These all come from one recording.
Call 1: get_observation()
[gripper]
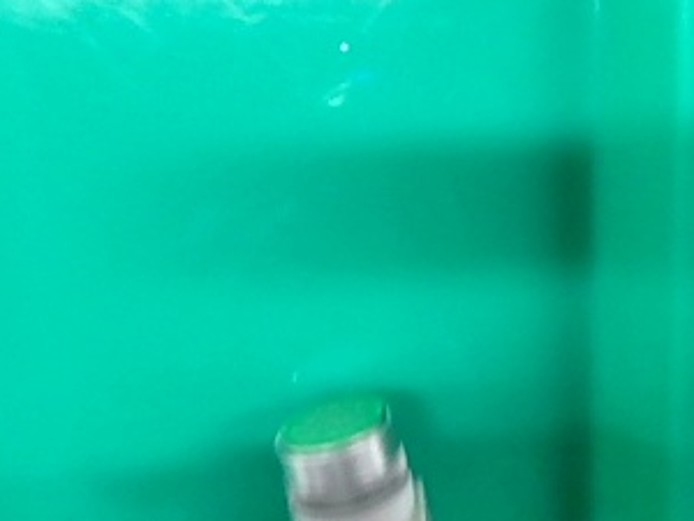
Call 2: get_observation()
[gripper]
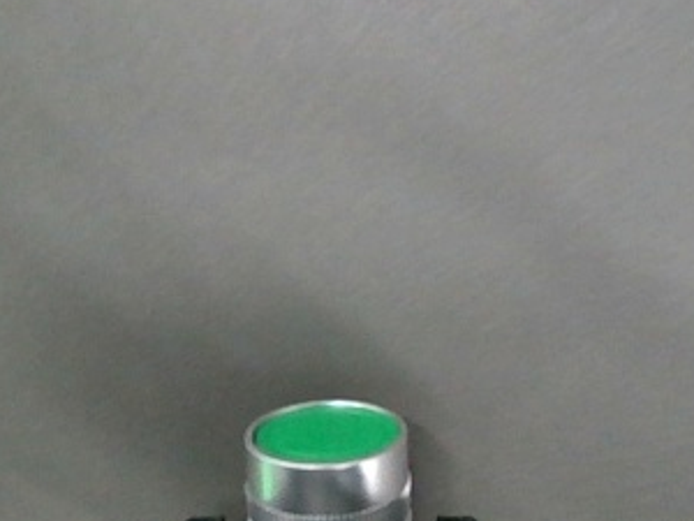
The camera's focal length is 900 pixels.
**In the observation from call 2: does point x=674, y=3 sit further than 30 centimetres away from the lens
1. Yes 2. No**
2.

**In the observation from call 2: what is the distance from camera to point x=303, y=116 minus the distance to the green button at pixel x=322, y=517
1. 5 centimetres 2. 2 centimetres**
2.

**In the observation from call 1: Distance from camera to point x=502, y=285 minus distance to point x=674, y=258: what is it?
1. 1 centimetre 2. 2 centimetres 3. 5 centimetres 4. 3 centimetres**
4.

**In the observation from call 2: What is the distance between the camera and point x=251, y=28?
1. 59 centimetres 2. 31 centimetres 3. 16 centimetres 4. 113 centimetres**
3.

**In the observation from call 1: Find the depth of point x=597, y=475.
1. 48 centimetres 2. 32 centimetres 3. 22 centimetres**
3.

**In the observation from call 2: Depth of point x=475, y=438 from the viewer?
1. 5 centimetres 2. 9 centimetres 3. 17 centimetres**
3.

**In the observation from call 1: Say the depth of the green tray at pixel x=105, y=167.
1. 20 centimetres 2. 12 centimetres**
1.

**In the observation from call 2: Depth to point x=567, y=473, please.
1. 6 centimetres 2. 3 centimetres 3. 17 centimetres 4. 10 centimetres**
3.

